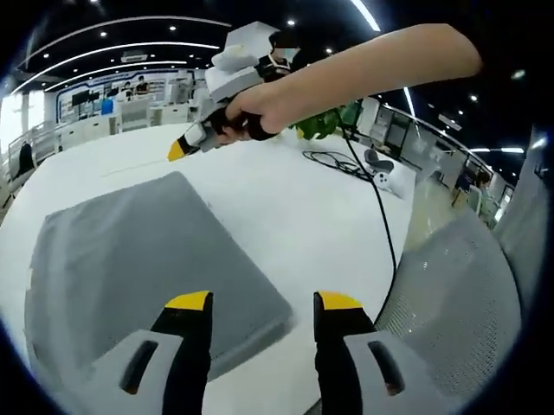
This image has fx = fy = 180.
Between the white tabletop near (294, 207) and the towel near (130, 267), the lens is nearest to the towel.
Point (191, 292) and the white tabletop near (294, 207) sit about 0.241 m from each other.
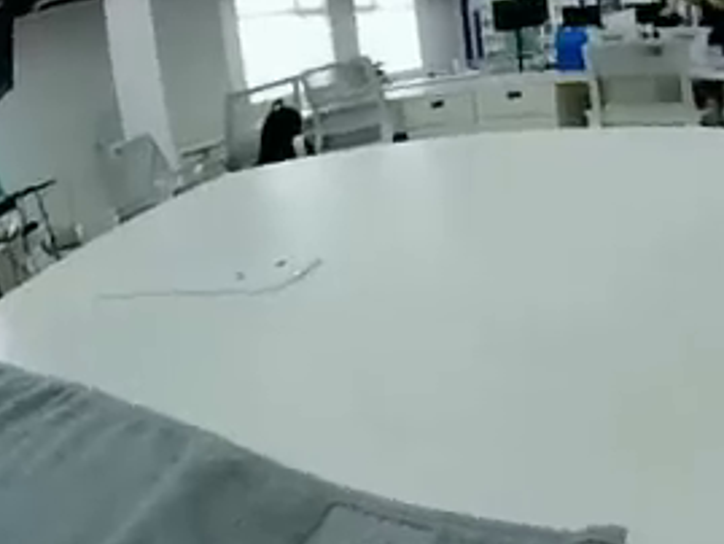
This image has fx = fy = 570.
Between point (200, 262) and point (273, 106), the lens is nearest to point (200, 262).
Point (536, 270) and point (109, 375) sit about 0.288 m from each other.
